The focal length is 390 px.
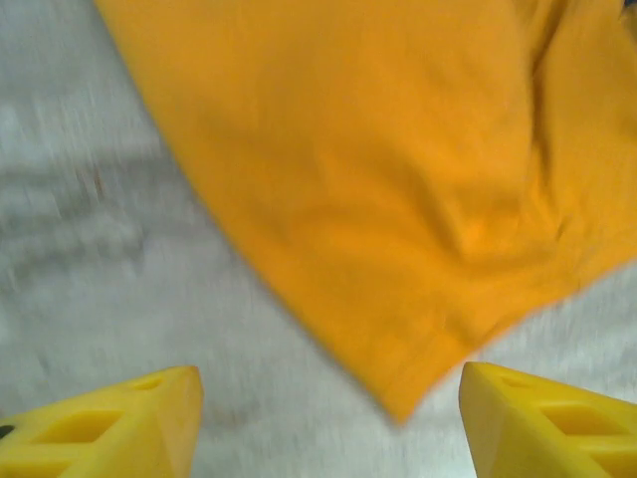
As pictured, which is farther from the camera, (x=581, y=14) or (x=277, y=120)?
(x=581, y=14)

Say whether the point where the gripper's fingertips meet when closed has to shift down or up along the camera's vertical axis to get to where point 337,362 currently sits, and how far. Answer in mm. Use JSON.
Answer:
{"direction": "down", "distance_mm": 23}

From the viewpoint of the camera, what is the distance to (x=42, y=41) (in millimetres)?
231

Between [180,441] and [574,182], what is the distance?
23.9 centimetres

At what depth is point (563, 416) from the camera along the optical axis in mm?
70

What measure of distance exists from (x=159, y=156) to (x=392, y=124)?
0.126 metres

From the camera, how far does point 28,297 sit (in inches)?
7.02

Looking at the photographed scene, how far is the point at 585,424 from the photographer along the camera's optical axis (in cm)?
7.0

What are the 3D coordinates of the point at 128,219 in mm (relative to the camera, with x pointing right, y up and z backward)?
(-99, 10, -197)

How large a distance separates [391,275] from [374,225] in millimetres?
27

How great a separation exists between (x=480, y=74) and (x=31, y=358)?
0.833 ft

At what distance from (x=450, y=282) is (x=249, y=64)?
0.512 ft

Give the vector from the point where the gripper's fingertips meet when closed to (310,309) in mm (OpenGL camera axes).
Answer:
(-8, 2, -94)

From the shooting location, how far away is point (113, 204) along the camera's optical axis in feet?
0.652

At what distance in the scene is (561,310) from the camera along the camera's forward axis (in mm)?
204

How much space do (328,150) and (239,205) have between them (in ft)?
0.178

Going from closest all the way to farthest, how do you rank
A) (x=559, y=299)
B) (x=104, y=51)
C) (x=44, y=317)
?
(x=44, y=317), (x=559, y=299), (x=104, y=51)

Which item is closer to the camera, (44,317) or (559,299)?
(44,317)

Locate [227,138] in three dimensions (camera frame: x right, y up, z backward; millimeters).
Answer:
(-51, 54, -209)

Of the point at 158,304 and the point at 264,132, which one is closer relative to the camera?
the point at 158,304

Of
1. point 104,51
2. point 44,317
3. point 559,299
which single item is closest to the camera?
point 44,317

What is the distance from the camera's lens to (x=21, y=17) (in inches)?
9.27

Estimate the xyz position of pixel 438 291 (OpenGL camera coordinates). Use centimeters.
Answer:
(5.6, -2.5, -19.0)

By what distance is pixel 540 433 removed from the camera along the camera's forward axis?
0.197ft

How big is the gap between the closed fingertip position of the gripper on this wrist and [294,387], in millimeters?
91

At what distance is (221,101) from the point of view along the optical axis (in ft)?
0.686

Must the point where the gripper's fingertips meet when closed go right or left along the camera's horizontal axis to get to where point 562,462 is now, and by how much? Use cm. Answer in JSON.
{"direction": "right", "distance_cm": 3.2}
